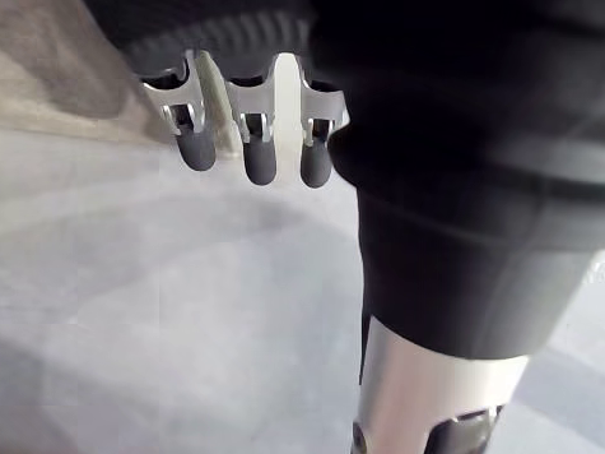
Find the distance between the surface at column 386, row 279 and the camera. In millimetres, please. Reply in plain English. Close to 56 millimetres.
does the surface at column 569, row 272 sit closer to the lens than the surface at column 266, row 96 does
True or false? True
How far does the surface at column 47, row 55 lie from the point of view of this shot in millimetres? Reply in plain English. About 128 millimetres.
What's the camera's distance to the surface at column 590, row 24 in millimetres? Reply in plain English. 35 millimetres, roughly.
Would you say the surface at column 26, row 56 sits under 270 millimetres away from the camera? True or false? True
Taking 140 millimetres as the threshold, is the surface at column 461, row 431 beyond it from the camera? True or false? False
What's the distance between the surface at column 461, row 431 and the surface at column 386, row 279 in millimetres? Reply in plain English. 30 millimetres
Please estimate how far the surface at column 47, row 55 lies from the surface at column 569, row 272. In millimetres, please. Reply in plain English. 153 millimetres
